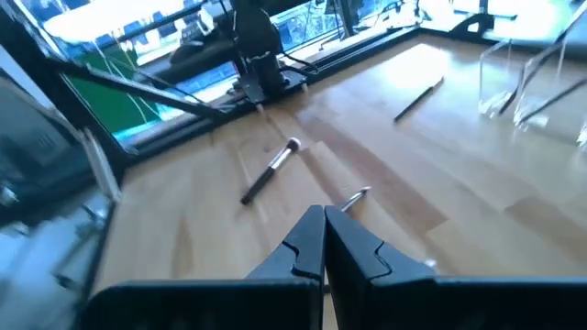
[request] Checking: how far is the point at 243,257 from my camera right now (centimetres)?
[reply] The depth is 34.2 centimetres.
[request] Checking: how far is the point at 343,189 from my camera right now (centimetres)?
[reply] The depth is 37.9 centimetres.
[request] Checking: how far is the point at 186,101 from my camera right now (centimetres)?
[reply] The depth is 61.2 centimetres.
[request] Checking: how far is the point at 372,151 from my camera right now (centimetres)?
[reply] The depth is 42.0 centimetres.
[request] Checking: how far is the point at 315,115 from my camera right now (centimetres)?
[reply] The depth is 54.8 centimetres.
